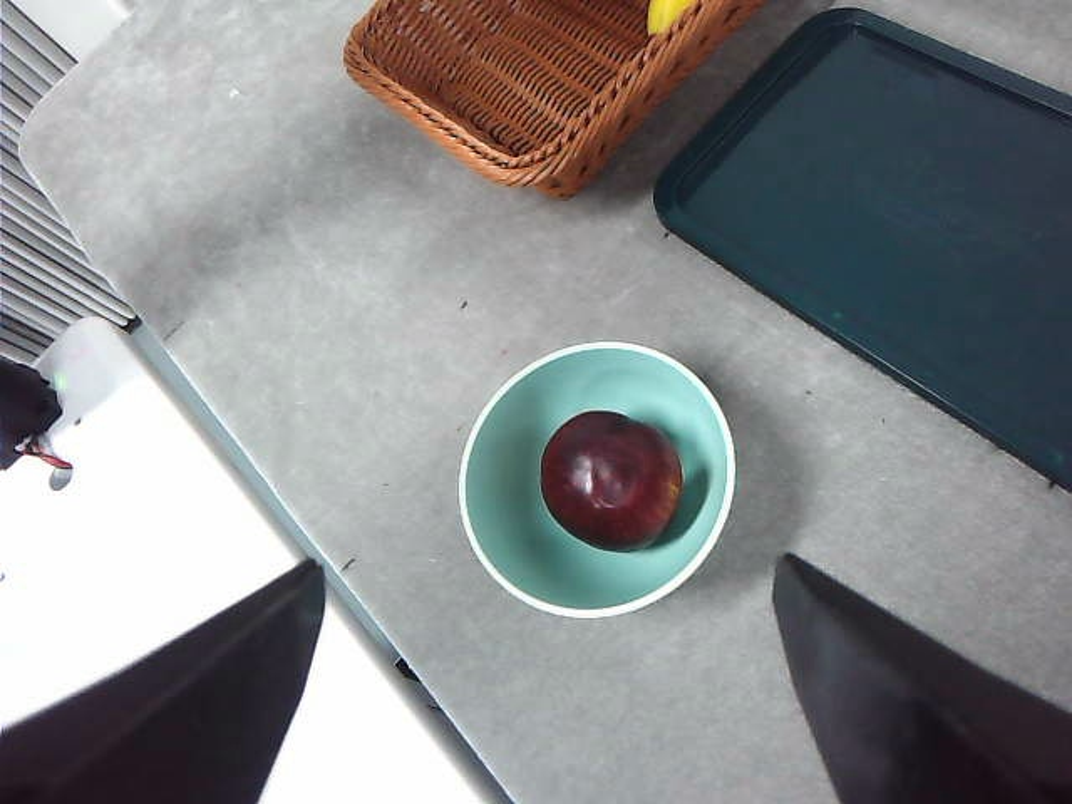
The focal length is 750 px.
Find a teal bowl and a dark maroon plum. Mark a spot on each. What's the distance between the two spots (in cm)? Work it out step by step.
Teal bowl: at (563, 577), depth ≈ 33.6 cm
Dark maroon plum: at (608, 468), depth ≈ 31.3 cm
Difference in the image plane ≈ 5.4 cm
Depth difference = 33.6 − 31.3 = 2.3 cm
Straight-line distance = √(difference in the image plane² + depth difference²) = √(5.4² + 2.3²) = 5.9 cm
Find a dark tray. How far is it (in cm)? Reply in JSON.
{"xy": [880, 180], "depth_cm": 38.2}
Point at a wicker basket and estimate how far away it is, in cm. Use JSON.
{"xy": [530, 87], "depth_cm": 47.5}
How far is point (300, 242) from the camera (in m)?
0.501
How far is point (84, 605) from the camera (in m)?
0.444
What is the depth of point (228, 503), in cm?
44.0
